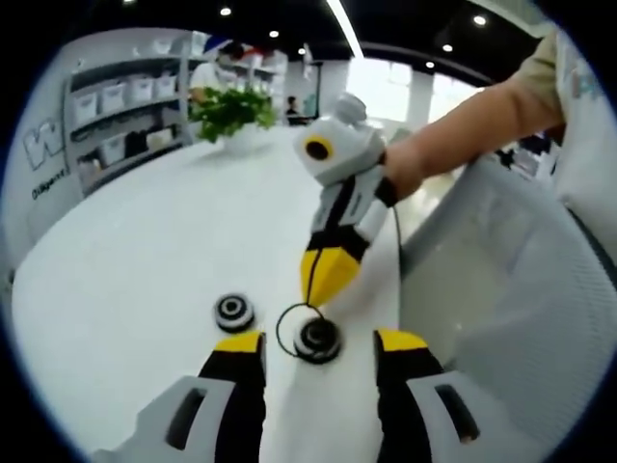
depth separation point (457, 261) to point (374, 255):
3.0 inches.
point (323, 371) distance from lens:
6.1 inches.
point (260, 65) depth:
103.0 inches.
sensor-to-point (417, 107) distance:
145.3 inches.
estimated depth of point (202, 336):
6.7 inches.
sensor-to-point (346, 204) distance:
7.8 inches.
